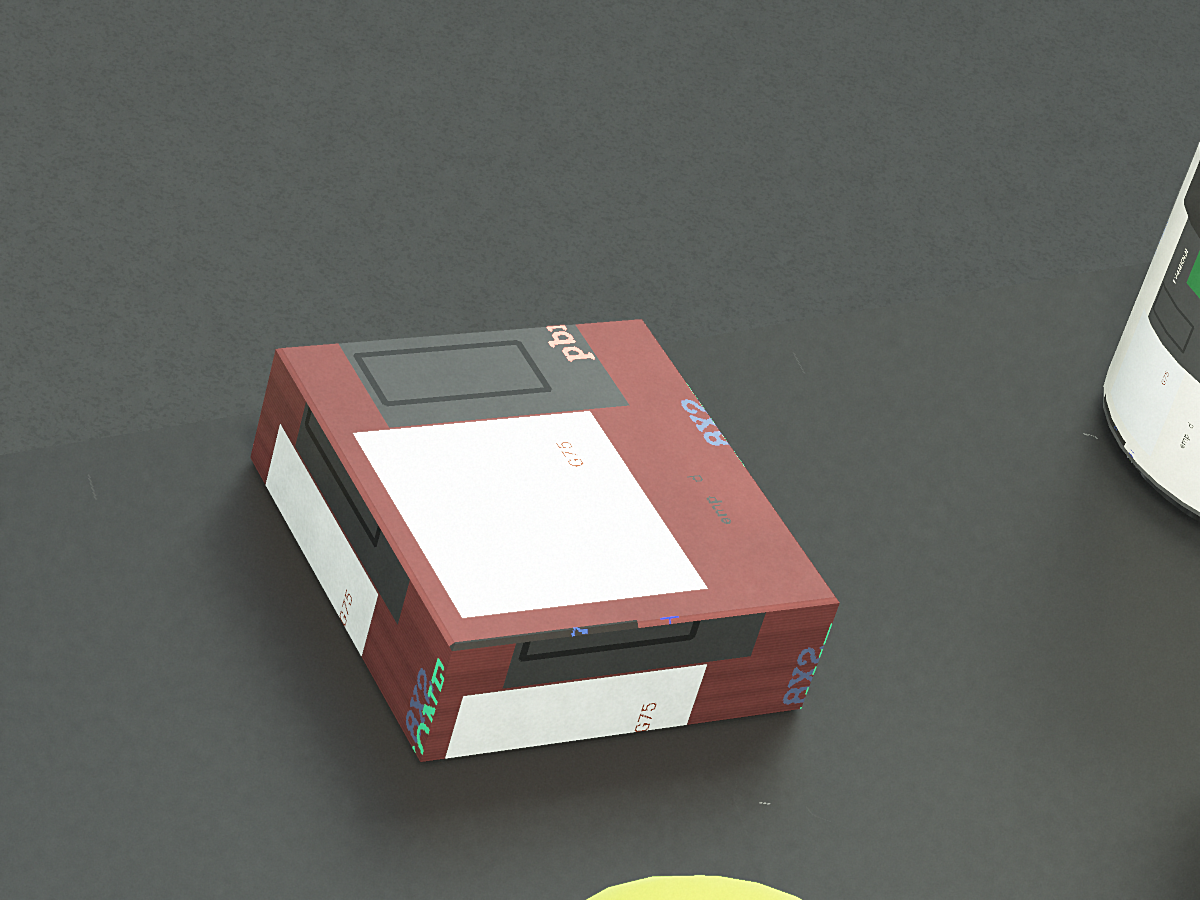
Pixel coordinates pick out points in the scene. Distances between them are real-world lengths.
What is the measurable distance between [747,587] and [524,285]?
4.703ft

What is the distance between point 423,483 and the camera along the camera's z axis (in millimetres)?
646

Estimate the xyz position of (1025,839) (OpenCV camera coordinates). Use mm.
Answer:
(75, 68, 652)

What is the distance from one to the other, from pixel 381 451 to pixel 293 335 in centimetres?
134.0

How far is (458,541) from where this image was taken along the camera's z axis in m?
0.64

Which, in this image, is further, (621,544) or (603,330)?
(603,330)

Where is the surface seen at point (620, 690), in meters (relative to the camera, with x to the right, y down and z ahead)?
(0.004, 0.041, 0.639)

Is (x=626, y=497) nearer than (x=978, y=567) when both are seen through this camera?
Yes

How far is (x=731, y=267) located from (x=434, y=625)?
5.012ft

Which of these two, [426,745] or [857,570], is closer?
[426,745]

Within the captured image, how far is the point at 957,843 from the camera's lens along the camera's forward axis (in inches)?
25.45

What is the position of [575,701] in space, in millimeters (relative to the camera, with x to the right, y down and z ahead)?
(-4, 43, 636)

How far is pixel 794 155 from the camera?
2.25 meters

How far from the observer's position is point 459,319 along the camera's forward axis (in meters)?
2.03

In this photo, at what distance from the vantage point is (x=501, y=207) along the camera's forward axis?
2.13m

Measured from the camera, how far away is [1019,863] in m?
0.65

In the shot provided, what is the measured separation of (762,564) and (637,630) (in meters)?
0.03

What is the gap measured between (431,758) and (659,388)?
0.308 ft

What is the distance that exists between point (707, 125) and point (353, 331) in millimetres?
350

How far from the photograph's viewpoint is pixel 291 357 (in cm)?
66.6

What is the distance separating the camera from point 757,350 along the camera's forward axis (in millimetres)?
751
